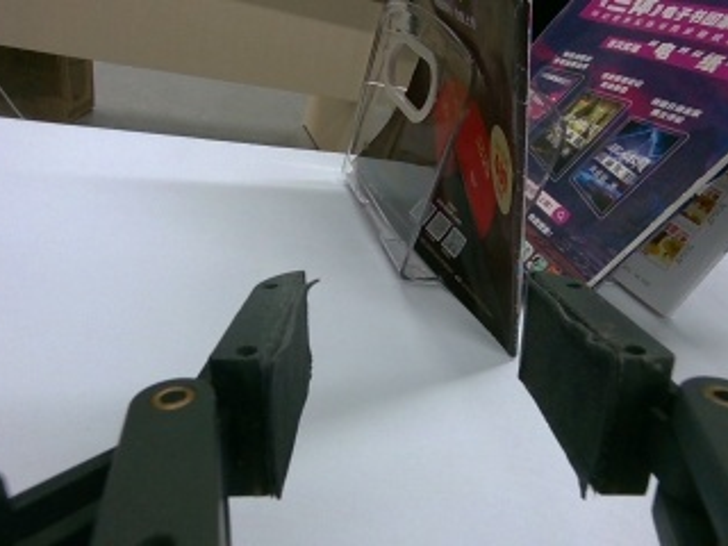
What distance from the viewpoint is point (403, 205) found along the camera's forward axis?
345mm

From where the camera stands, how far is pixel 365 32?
156.2 centimetres

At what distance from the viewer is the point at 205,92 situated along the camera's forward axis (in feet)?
7.42

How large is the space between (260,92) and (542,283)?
8.477ft

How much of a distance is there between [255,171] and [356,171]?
82mm

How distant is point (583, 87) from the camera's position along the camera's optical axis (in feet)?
1.17

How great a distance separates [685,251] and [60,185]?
17.31 inches

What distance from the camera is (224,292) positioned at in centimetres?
27.9

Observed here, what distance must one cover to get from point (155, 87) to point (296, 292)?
2375mm

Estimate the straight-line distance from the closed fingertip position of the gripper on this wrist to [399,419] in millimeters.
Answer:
141

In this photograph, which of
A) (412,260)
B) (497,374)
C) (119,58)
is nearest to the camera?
(497,374)

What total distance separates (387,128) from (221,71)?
1318 mm

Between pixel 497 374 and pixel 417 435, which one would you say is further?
pixel 497 374

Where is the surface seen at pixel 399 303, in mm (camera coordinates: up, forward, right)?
(-19, 313, 23)

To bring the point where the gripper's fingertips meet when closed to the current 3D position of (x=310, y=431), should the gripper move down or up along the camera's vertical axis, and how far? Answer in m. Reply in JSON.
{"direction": "down", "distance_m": 0.063}

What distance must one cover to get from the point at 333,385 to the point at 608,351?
0.19 meters

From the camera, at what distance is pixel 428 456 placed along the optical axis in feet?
0.74

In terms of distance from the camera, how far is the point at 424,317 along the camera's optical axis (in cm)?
30.9

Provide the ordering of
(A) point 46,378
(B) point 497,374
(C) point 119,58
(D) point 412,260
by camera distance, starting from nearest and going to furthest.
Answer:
(A) point 46,378
(B) point 497,374
(D) point 412,260
(C) point 119,58

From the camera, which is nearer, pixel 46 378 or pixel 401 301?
pixel 46 378

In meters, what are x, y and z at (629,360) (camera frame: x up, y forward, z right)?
(-0.013, 0.070, 0.038)

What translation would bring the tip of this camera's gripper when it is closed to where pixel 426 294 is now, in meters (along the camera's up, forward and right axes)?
(-0.007, 0.217, 0.029)

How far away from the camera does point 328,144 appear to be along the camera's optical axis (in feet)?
6.58

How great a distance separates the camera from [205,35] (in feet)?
4.63

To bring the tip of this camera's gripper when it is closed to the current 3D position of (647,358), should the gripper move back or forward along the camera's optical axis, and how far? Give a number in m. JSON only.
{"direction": "back", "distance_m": 0.044}

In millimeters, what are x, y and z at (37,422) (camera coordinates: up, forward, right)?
(-57, 191, -125)

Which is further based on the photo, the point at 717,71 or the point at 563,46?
the point at 563,46
